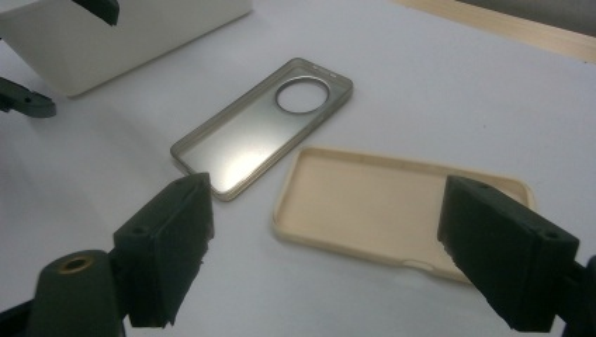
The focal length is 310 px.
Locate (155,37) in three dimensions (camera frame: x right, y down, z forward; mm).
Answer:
(-163, -150, 347)

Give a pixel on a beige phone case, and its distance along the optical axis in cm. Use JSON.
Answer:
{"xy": [380, 204], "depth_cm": 22.0}

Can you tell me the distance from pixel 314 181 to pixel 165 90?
202 mm

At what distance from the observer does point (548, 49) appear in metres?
0.309

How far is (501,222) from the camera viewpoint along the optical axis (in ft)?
0.239

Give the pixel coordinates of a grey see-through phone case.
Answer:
[260,129]

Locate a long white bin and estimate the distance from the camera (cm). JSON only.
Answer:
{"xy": [127, 35], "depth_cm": 32.7}

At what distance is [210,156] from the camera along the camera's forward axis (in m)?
0.263

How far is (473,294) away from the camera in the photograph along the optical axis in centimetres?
17.7

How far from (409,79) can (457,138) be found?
8.5 cm

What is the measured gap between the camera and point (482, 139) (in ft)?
0.810

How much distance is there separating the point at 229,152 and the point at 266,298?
0.127m

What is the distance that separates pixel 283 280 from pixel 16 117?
338 mm

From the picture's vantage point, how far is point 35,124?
30.9 cm

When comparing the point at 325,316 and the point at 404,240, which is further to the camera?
the point at 404,240

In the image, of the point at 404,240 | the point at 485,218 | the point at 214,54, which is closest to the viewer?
the point at 485,218

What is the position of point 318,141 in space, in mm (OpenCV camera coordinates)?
(18, -23, 263)

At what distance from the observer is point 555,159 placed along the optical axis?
0.228 meters

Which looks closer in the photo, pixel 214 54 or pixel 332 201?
pixel 332 201

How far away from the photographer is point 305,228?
0.702 feet
